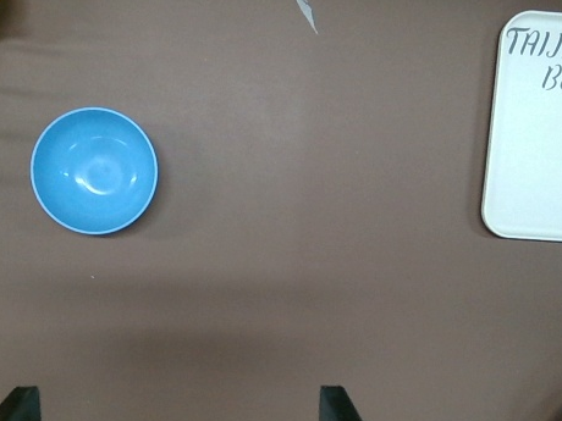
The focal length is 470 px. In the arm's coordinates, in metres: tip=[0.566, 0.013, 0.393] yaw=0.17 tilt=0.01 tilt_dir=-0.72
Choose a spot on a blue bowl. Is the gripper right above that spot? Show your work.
Blue bowl: at (94, 170)
Going straight down, the gripper lands at: (201, 237)
Offset right in the image ~ -0.120 m
Offset up in the image ~ 0.081 m
Image right, in the arm's axes = (cos(yaw), sin(yaw)) = (cos(0.17), sin(0.17)) = (0.986, 0.169)
Image up, in the arm's axes = (-sin(yaw), cos(yaw)) = (-0.169, 0.986)
Move = offset right * image right + offset up * image up = -0.120 * (0.986, 0.169) + 0.081 * (-0.169, 0.986) = (-0.132, 0.060) m
Target = tip + move = (0.566, 0.013) + (-0.132, 0.060) = (0.434, 0.073) m
Distance to move = sqrt((-0.132)**2 + 0.060**2) = 0.145 m
Lined up (within 0.02 m)? 0.145 >= 0.02, so no
